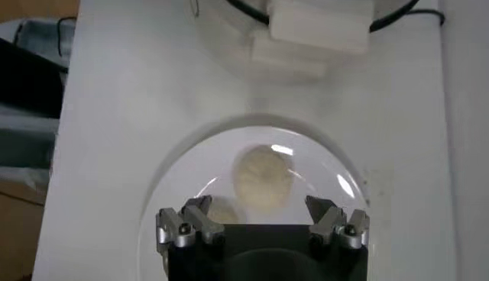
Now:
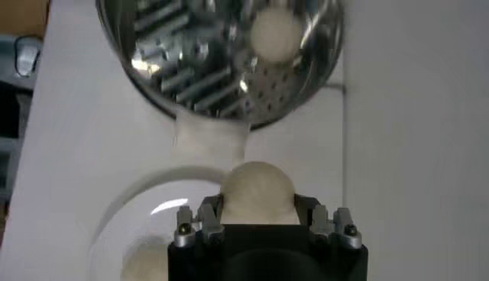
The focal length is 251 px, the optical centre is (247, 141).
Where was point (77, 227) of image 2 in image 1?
[127, 185]
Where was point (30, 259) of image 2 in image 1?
[77, 220]
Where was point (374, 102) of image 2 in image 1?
out of view
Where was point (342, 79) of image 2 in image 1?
[438, 2]
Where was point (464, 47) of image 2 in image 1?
out of view
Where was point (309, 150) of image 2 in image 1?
[404, 92]
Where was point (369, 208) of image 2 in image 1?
out of view
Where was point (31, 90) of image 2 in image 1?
hidden
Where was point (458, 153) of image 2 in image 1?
out of view
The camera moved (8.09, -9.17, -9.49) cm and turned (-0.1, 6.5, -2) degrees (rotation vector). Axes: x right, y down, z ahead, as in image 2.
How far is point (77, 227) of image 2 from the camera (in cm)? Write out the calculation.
Same point in image 1: (127, 185)
Lens distortion: small
Corrected for the turn = (127, 185) rotated by (0.1, -6.5, 2) degrees = (88, 182)
Disparity in y = 182 - 227 = -45 px
Pixels from centre = 182 - 141 = 41 px
Depth = (focal length · move down - pixels from centre · move ahead) / disparity = (251 · (-9.17) - 41 · (-9.49)) / (-45) = (-2301.67 - (-389.09)) / (-45) = -1912.58 / (-45) = 42.5 cm
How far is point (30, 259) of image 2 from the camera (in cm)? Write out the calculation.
Same point in image 1: (77, 220)
Lens distortion: small
Corrected for the turn = (77, 220) rotated by (0.1, -6.5, 2) degrees = (29, 220)
Disparity in y = 220 - 259 = -39 px
Pixels from centre = 220 - 141 = 79 px
Depth = (focal length · move down - pixels from centre · move ahead) / disparity = (251 · (-9.17) - 79 · (-9.49)) / (-39) = (-2301.67 - (-749.71)) / (-39) = -1551.96 / (-39) = 39.8 cm
